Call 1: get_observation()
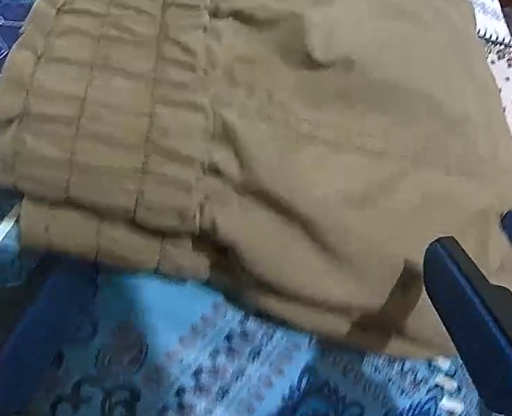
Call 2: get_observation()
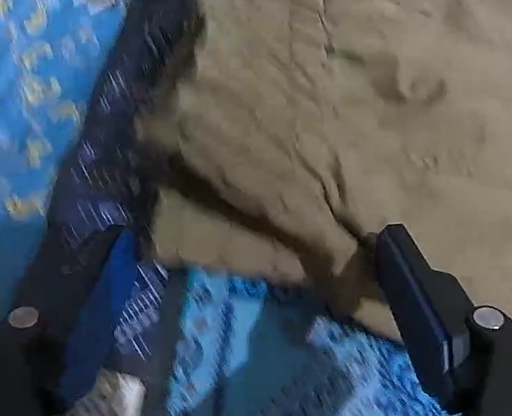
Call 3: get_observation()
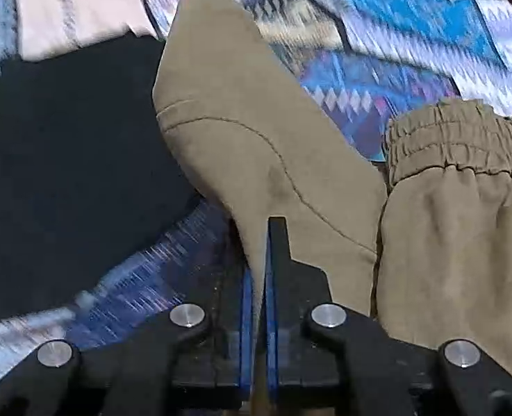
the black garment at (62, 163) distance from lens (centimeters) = 33
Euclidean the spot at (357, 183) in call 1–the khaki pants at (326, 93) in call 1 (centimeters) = 3
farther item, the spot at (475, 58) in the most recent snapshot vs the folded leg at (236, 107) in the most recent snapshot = spot at (475, 58) in the most recent snapshot
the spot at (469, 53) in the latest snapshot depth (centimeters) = 40
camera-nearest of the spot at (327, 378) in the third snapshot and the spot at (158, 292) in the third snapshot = spot at (327, 378) in the third snapshot
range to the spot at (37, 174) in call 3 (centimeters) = 32
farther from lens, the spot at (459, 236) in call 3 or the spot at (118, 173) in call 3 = spot at (118, 173) in call 3
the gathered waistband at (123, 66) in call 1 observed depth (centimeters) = 11
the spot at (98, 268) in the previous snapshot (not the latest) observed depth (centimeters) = 9
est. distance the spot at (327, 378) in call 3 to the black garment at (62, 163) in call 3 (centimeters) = 32
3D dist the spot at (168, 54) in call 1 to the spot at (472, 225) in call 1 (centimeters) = 14
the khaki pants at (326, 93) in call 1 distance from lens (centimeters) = 14
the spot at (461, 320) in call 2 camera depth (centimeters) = 8
